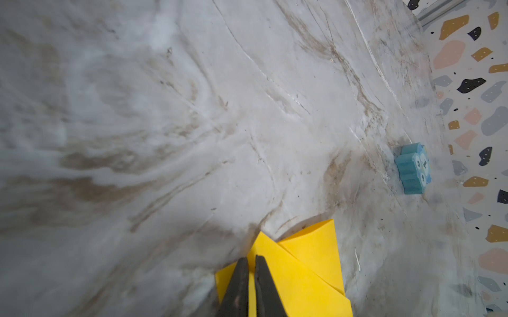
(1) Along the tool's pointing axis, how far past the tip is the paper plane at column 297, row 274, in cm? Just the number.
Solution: 1.1
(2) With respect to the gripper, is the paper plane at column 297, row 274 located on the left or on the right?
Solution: right
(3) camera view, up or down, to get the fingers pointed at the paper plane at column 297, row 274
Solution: down
